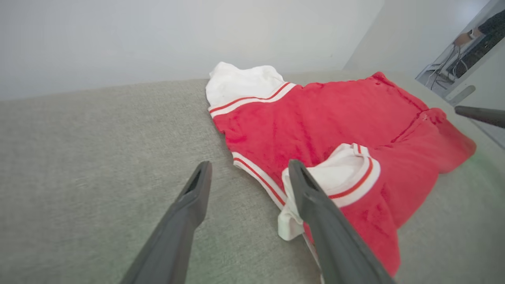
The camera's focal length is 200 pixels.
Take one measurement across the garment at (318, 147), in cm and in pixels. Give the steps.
Real span ≈ 32.9 cm
Opposite edges: (209, 80), (417, 208)
Span in pixels = √((417 - 209)² + (208 - 80)²) = 244 px
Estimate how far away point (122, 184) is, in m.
0.188
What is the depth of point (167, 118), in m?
0.256
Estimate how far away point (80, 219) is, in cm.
16.2
